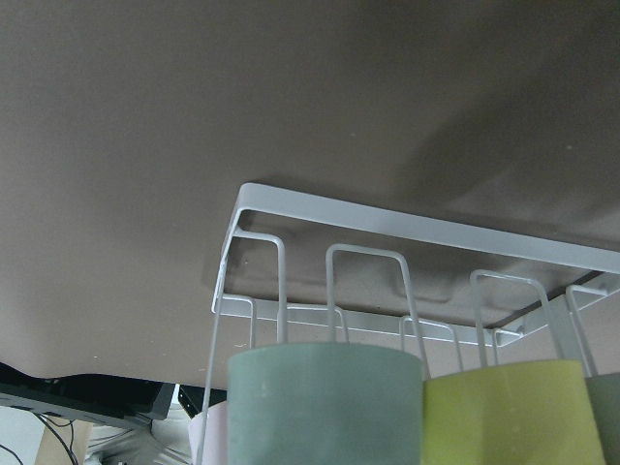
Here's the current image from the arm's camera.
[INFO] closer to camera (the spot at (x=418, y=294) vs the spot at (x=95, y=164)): the spot at (x=95, y=164)
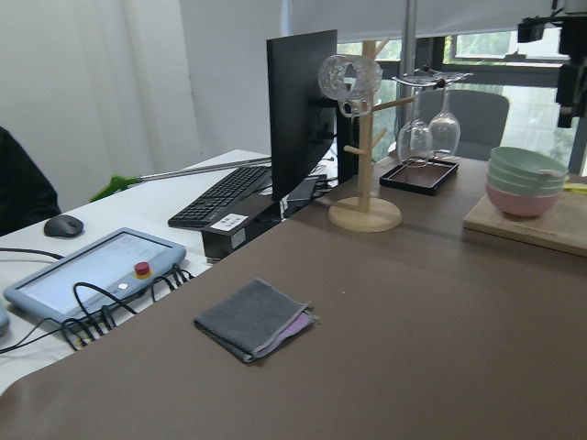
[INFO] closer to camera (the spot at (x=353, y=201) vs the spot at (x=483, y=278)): the spot at (x=483, y=278)
